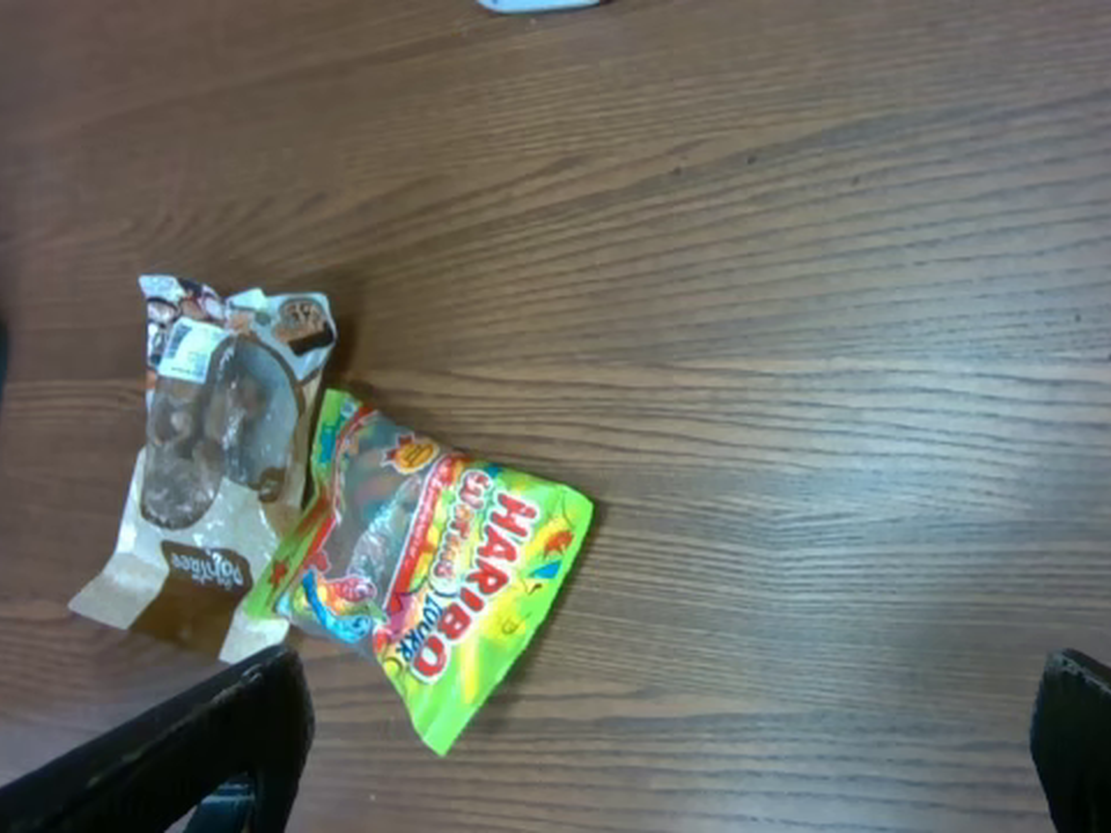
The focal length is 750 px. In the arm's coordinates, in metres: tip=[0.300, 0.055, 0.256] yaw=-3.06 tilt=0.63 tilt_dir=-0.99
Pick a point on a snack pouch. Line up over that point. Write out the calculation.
Snack pouch: pixel (424, 558)
Where the gripper would land: (859, 553)
Error right in the picture ≈ -0.221 m
Error up in the picture ≈ -0.009 m
Picture right, in the arm's axes = (cos(yaw), sin(yaw)) = (cos(-3.06), sin(-3.06)) = (-0.997, -0.082)
Picture up, in the arm's axes = (-sin(yaw), cos(yaw)) = (0.082, -0.997)
Move = error right × picture right + error up × picture up = -0.221 × (-0.997, -0.082) + (-0.009) × (0.082, -0.997) = (0.220, 0.027) m
Target = tip + move = (0.300, 0.055) + (0.220, 0.027) = (0.520, 0.082) m
Length of the move = √(0.220² + 0.027²) = 0.222 m
Lined up to begin with (within 0.02 m)? 0.222 ≥ 0.02, so no
